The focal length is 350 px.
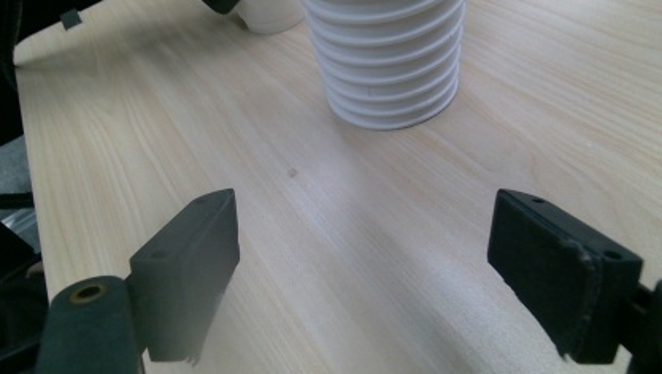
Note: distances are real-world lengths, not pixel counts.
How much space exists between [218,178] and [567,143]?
20.0cm

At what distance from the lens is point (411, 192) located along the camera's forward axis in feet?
0.599

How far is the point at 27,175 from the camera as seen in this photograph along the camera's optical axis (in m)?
1.297

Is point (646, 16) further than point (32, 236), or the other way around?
point (32, 236)

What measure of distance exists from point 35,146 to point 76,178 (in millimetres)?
73

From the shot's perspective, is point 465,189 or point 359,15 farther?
point 465,189

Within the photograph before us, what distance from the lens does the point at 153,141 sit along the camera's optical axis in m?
0.252

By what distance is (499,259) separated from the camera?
9.3cm

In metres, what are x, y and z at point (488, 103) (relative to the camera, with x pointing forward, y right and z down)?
(0.207, 0.095, -0.050)

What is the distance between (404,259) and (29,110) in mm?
363

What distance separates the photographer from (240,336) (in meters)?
0.159

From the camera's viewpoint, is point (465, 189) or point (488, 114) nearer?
point (465, 189)

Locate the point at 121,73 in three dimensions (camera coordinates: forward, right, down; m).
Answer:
(0.319, -0.195, -0.106)

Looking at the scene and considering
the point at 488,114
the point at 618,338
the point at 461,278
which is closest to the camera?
the point at 618,338

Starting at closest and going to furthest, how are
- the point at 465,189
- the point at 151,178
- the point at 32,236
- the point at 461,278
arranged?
the point at 461,278 < the point at 465,189 < the point at 151,178 < the point at 32,236

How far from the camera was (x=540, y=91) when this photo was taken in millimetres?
204

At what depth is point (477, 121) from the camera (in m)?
0.201

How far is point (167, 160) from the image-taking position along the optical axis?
237 millimetres

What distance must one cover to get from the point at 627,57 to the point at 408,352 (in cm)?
21.7

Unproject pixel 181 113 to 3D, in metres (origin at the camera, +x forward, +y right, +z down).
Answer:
(0.264, -0.114, -0.057)

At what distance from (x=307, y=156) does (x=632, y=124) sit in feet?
0.580

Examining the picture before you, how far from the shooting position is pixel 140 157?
245 millimetres

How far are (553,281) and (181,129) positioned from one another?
0.247 metres
